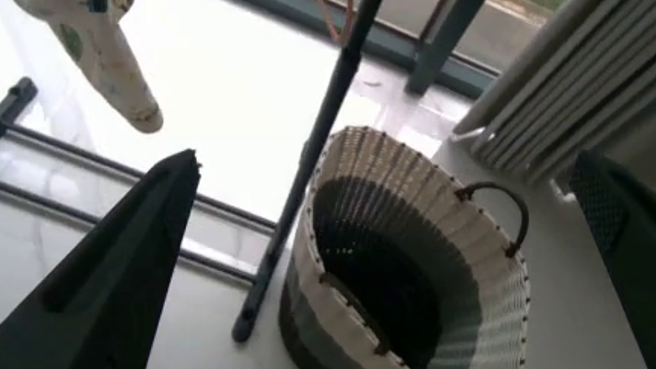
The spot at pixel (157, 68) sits 1.4 m from the camera.
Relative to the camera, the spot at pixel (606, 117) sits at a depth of 1.2 m.
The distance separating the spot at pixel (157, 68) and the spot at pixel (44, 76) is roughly 0.3 m.
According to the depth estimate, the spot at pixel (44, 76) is 1.3 m from the camera.
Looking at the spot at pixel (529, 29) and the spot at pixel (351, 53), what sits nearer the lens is the spot at pixel (351, 53).
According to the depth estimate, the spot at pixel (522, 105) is 1.3 m from the camera.
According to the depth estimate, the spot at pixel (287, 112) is 1.4 m from the camera.
